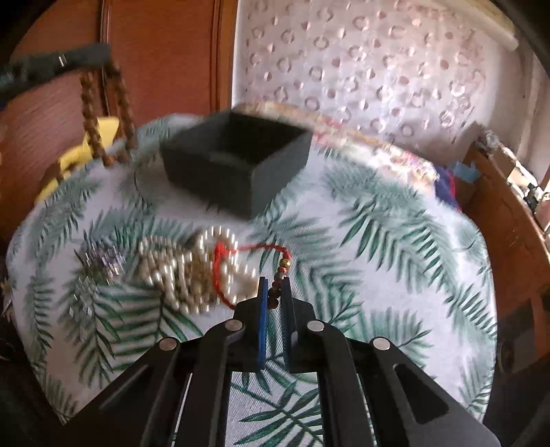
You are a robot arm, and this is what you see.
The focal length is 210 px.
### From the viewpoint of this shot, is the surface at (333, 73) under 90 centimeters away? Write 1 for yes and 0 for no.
0

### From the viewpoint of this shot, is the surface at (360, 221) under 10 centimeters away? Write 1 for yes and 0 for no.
0

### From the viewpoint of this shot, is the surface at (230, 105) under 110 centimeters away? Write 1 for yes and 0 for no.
0

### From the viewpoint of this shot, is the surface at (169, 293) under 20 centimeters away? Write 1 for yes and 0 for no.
1

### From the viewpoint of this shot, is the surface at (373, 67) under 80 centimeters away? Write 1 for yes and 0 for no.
0

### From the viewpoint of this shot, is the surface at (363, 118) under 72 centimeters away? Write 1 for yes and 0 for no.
0

